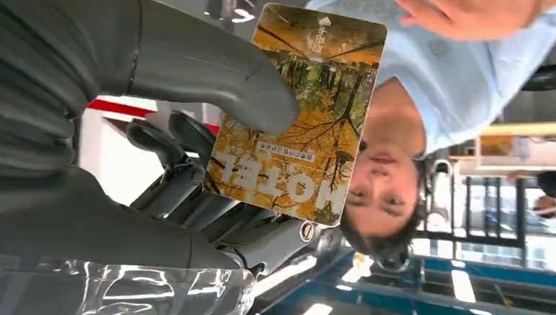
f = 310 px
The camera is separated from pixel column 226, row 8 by 2.01m.
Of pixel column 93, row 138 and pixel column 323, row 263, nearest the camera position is pixel column 93, row 138.
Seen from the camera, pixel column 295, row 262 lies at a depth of 4.61m.
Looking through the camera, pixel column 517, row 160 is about 2.17m away.
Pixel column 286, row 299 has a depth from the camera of 3.82m.
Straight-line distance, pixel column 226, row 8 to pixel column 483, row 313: 4.11m.
